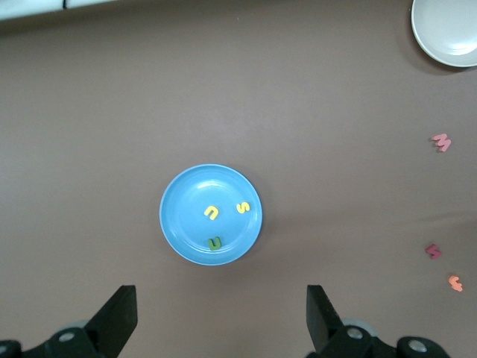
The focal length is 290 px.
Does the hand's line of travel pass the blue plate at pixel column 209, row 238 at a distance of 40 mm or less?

No

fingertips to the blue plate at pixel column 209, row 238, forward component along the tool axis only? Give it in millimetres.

~404 mm

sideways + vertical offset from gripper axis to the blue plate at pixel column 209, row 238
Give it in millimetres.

52 mm left, 85 mm down

